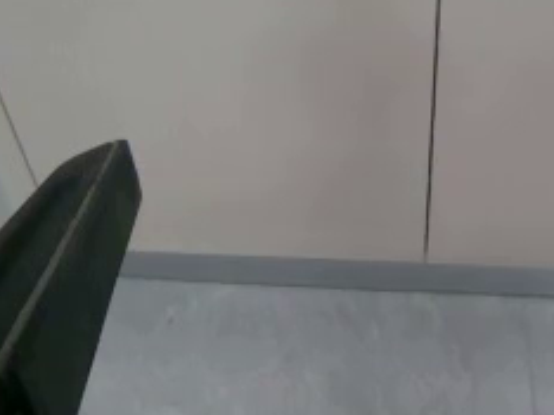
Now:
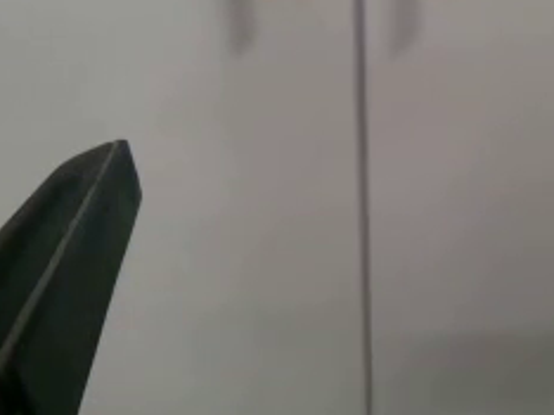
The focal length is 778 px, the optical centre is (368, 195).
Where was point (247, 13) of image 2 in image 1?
out of view
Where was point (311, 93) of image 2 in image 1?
out of view
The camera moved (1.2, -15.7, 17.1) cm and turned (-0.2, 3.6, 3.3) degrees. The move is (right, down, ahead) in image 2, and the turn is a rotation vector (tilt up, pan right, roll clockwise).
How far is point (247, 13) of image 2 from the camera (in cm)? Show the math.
Match in image 1: out of view, so can't triangulate
Estimated depth ≈ 38.2 cm
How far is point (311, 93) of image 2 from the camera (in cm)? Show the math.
Match in image 1: out of view, so can't triangulate
Estimated depth ≈ 41.9 cm
